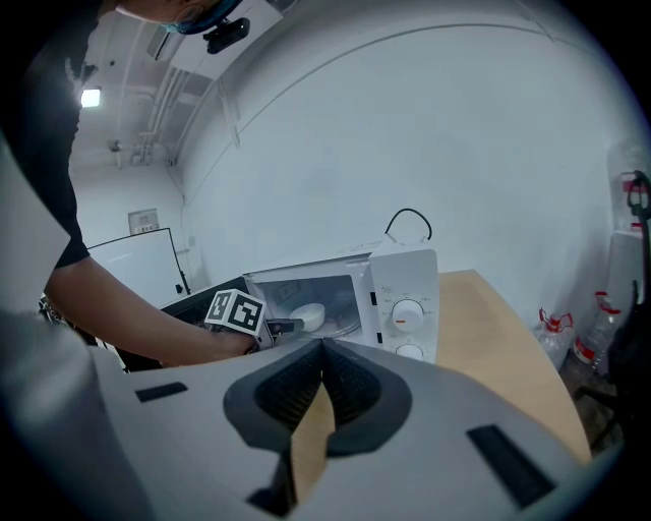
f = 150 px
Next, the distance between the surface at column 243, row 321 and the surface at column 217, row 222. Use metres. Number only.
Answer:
1.582
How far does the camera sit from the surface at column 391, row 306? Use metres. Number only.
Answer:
0.181
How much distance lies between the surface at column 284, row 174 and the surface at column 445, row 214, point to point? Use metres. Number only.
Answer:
0.897
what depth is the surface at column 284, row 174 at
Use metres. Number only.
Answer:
0.862
